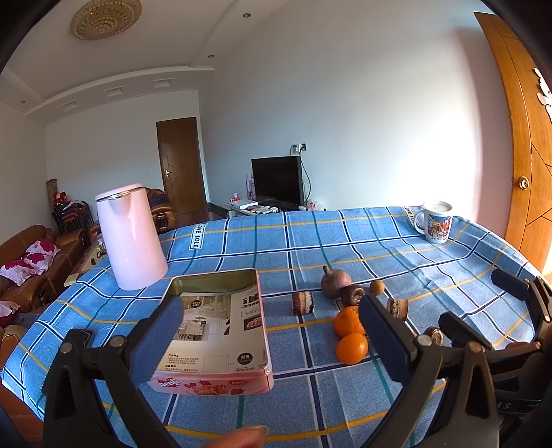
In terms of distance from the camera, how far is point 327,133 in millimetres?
1513

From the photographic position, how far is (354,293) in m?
0.28

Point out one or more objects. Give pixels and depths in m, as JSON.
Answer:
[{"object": "pink tin", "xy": [220, 331], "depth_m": 0.273}]

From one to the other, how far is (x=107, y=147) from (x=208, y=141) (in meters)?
2.10

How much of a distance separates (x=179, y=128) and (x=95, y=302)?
4442 mm

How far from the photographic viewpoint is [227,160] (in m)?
3.21

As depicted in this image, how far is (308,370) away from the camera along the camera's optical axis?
200mm

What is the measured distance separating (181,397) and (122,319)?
7.82 inches

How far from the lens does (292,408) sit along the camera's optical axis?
15.7 cm

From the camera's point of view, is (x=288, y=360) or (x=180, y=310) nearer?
(x=180, y=310)

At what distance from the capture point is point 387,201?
1275 mm

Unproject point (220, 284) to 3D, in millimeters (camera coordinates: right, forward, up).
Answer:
(-86, 352, -85)

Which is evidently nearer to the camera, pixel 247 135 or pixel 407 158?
pixel 407 158

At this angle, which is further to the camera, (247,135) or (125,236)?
(247,135)

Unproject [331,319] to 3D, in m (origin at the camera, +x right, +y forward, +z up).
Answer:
(0.087, 0.273, -0.120)

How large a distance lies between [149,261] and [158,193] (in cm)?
350.8

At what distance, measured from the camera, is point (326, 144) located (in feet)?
5.11

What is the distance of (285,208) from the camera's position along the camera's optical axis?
195.3cm
